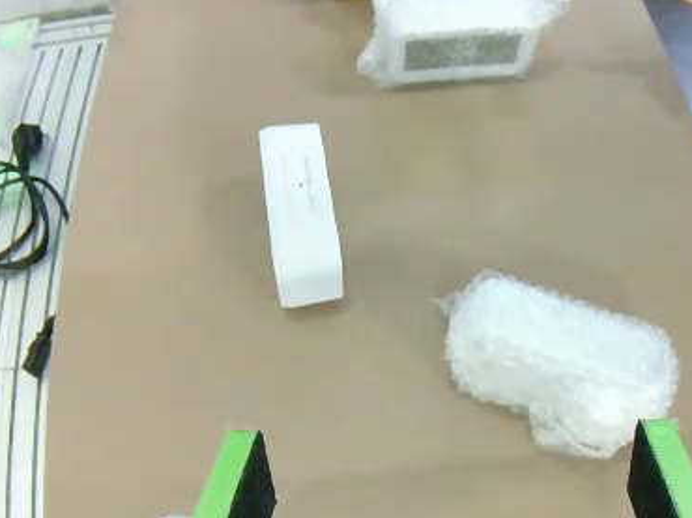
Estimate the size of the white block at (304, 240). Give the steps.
Actual size ≈ 13.8 cm
Opposite edges: (288, 126), (313, 304)
Apparent size = sqrt((313 - 288)^2 + (304 - 126)^2) = 180 px
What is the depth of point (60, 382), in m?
0.47
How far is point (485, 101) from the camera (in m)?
0.63
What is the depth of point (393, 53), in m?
0.59
